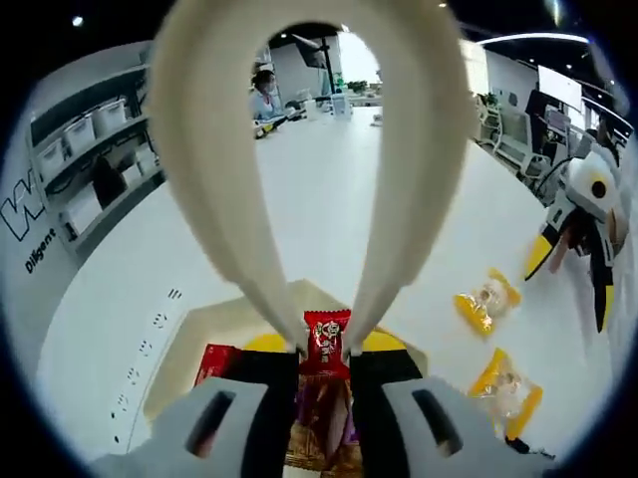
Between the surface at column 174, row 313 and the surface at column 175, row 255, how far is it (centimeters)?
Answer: 12.2 cm
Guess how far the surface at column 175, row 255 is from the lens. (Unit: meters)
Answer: 0.273 m
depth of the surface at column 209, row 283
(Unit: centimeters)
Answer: 22.2 cm
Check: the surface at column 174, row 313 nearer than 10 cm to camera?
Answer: No
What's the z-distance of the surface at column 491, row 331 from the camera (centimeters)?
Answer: 12.7 cm
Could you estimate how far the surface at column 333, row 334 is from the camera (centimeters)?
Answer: 10.2 cm
